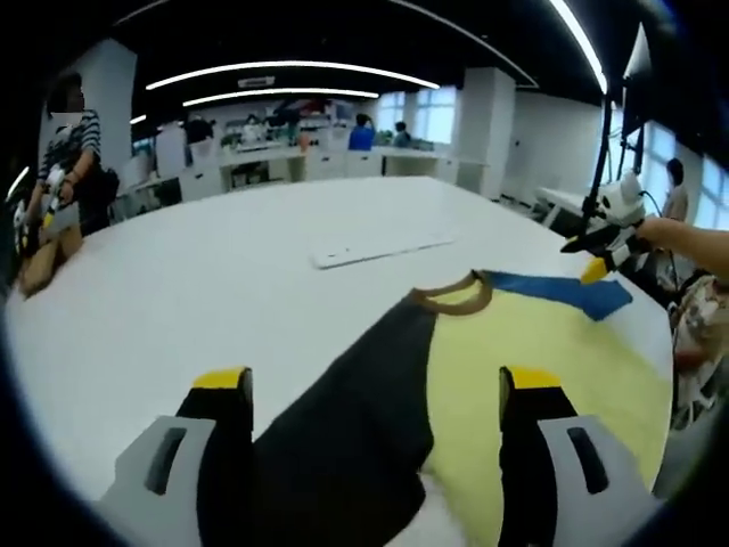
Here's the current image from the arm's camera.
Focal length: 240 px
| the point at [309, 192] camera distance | 71.4 centimeters. |
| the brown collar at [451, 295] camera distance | 31.0 centimeters. |
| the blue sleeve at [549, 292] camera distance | 32.7 centimeters. |
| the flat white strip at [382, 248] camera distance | 41.7 centimeters. |
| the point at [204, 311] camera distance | 24.9 centimeters. |
